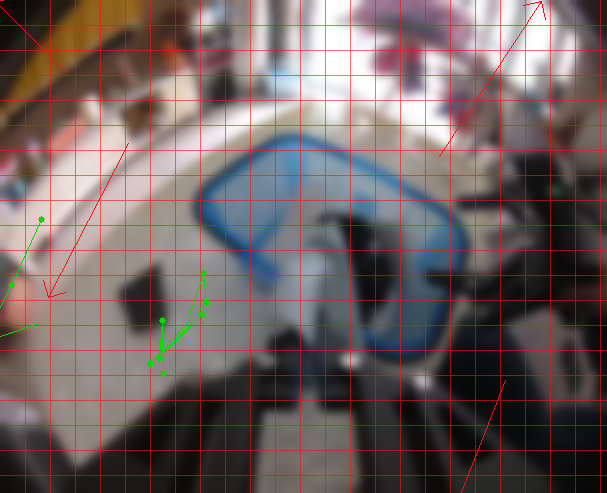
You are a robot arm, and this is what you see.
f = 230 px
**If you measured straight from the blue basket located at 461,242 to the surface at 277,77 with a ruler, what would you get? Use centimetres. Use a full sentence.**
Measured point to point, the blue basket located at 461,242 and the surface at 277,77 are 186 centimetres apart.

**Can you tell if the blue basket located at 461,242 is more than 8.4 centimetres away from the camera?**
Yep

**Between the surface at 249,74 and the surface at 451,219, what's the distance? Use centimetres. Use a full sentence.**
Between the surface at 249,74 and the surface at 451,219, the distance is 190 centimetres.

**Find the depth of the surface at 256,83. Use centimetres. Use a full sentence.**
The distance from the camera to the surface at 256,83 comes out to 147 centimetres.

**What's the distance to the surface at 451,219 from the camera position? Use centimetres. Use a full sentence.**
Measured from the camera, the surface at 451,219 is 22 centimetres away.

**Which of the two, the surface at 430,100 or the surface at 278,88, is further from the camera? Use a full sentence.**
Of the surface at 430,100 and the surface at 278,88, the camera is farther from the surface at 278,88.

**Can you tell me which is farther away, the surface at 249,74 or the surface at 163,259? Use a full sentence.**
Between the surface at 249,74 and the surface at 163,259, the one lying at greater depth is the surface at 249,74.

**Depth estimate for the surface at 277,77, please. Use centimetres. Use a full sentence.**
Looking through the camera, the surface at 277,77 is about 141 centimetres away.

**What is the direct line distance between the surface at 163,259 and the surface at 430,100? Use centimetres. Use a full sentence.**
The 3D distance between the surface at 163,259 and the surface at 430,100 comes to 184 centimetres.

